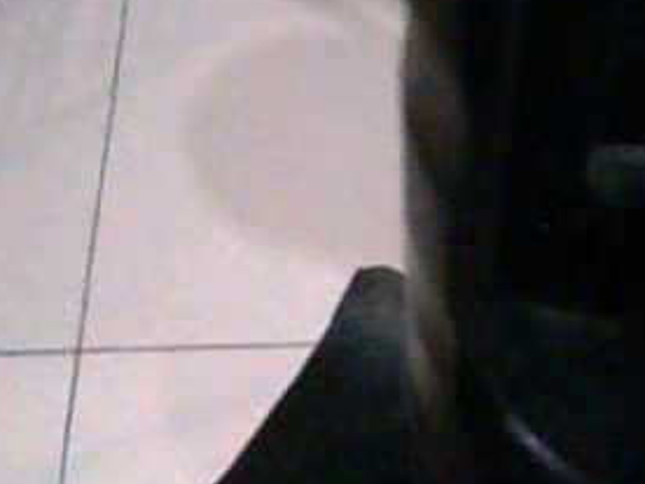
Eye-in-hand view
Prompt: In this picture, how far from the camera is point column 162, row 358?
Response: around 81.0 centimeters

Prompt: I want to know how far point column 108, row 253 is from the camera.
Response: around 86.0 centimeters

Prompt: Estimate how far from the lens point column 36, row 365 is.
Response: around 81.2 centimeters

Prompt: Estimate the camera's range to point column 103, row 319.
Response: around 82.8 centimeters

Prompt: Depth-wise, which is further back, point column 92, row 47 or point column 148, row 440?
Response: point column 92, row 47

